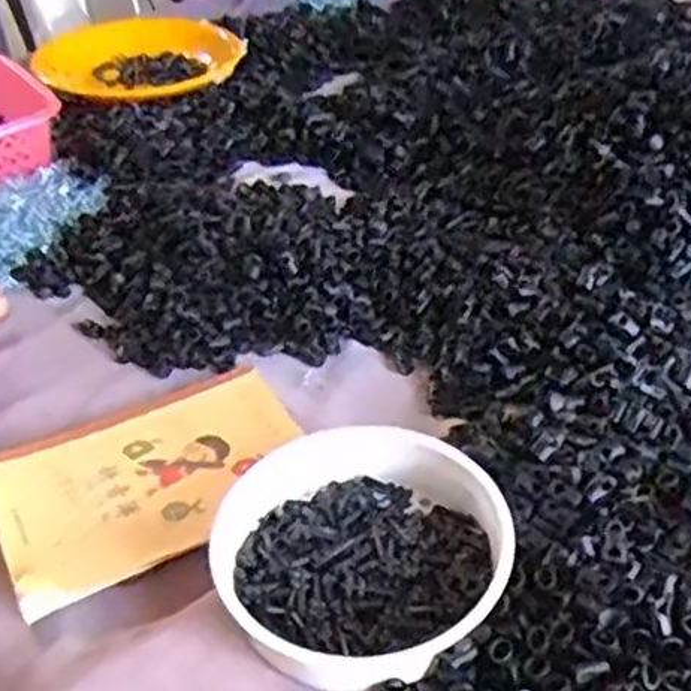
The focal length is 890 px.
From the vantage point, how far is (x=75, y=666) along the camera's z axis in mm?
487

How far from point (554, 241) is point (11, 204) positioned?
495mm

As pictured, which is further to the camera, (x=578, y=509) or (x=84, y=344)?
(x=84, y=344)

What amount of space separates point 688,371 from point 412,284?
0.220m

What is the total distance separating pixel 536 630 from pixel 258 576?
0.158 metres

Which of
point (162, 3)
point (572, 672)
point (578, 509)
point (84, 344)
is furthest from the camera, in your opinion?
point (162, 3)

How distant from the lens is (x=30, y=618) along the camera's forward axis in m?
0.519

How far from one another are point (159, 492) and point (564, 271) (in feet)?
1.126

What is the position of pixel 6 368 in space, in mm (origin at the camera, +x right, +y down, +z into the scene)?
(-269, 19, 712)

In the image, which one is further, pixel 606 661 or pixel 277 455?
pixel 277 455

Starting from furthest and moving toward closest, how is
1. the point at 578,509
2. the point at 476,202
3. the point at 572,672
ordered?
the point at 476,202, the point at 578,509, the point at 572,672

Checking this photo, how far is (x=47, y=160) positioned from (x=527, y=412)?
56.6 cm

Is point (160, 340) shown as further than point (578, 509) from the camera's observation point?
Yes

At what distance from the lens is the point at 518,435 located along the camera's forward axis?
1.833 ft

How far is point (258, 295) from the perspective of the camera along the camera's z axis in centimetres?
71.9

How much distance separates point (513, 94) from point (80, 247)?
42.8cm

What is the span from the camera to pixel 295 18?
1131 mm

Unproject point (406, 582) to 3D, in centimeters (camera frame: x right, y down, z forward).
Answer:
(3.4, 13.4, 49.2)

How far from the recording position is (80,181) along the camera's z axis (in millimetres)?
877

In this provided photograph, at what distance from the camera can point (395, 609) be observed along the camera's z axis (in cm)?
48.1

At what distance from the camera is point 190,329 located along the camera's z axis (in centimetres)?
70.4

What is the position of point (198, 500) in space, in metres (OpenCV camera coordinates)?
(-0.096, 0.101, 0.573)

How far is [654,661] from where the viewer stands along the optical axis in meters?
0.428
